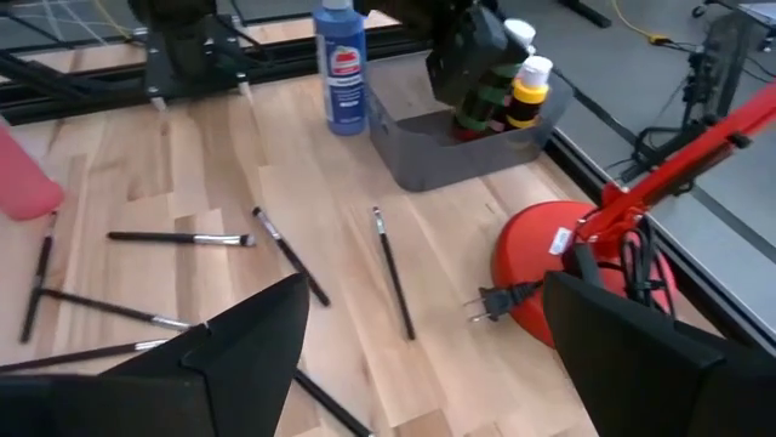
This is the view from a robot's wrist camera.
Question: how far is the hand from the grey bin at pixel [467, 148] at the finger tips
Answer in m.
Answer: The gap is 0.302 m.

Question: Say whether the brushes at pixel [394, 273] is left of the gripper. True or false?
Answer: true

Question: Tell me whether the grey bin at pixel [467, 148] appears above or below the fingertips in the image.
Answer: In the image, the grey bin at pixel [467, 148] is above the fingertips.

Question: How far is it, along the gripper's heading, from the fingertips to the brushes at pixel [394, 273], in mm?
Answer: 209 mm forward.

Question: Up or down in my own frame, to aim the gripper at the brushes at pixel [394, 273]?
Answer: It's down in the gripper's frame.

